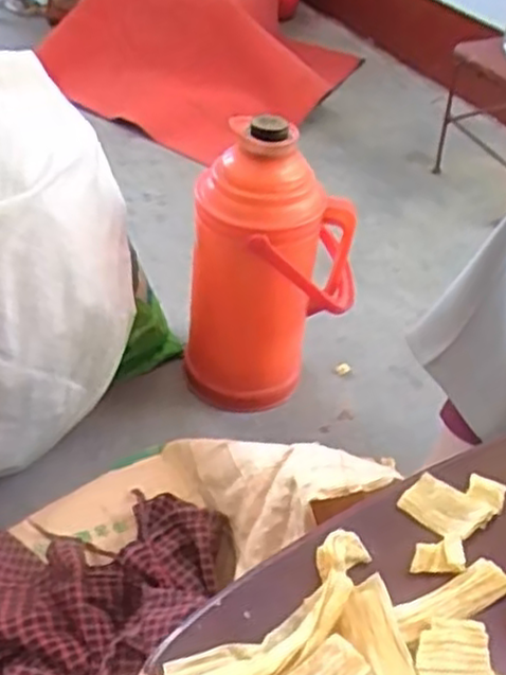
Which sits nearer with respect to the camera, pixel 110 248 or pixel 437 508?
pixel 437 508

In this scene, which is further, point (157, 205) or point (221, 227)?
point (157, 205)

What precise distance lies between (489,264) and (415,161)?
1.023m

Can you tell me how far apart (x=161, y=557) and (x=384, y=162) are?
1.260 m

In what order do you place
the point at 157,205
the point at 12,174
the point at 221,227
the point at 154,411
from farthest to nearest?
1. the point at 157,205
2. the point at 154,411
3. the point at 221,227
4. the point at 12,174

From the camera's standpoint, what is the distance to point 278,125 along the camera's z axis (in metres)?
0.877

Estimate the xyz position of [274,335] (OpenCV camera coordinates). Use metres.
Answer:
(0.028, -0.003, 0.978)

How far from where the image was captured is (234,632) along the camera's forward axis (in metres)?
0.341

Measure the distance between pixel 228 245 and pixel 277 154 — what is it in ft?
0.385

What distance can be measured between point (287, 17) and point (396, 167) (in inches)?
33.54

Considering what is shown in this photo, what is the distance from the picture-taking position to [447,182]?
65.67 inches

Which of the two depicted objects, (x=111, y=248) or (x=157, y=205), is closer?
(x=111, y=248)

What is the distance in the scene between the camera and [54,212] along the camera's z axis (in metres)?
0.821

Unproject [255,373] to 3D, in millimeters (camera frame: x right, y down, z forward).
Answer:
(4, 47, 1012)

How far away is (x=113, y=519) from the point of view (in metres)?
0.786

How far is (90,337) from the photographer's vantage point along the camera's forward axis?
0.893 metres

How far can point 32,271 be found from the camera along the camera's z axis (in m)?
0.801

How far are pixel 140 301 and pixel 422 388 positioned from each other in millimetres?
427

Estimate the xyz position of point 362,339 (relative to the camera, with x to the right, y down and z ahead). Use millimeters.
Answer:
(170, 3, 1197)

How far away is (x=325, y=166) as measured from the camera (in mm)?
1631

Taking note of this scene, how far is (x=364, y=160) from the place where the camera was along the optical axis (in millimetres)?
1712

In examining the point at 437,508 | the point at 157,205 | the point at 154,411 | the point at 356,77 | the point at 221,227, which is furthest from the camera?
the point at 356,77

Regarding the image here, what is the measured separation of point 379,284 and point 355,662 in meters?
1.030
